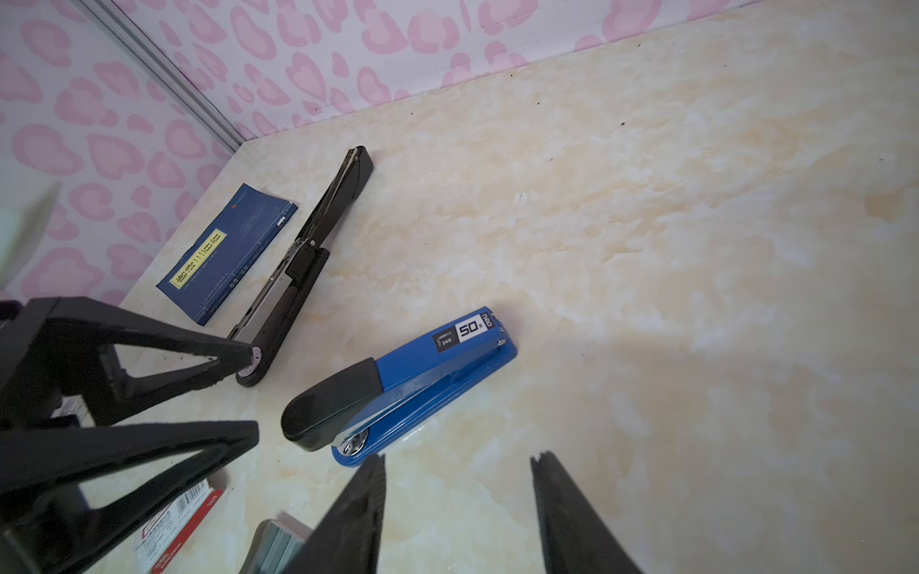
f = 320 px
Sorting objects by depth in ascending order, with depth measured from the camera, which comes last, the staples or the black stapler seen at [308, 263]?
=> The black stapler
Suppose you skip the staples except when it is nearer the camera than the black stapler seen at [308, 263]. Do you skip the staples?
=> No
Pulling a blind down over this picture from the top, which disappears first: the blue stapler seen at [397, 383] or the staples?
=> The blue stapler
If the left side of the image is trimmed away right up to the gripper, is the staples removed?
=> Yes
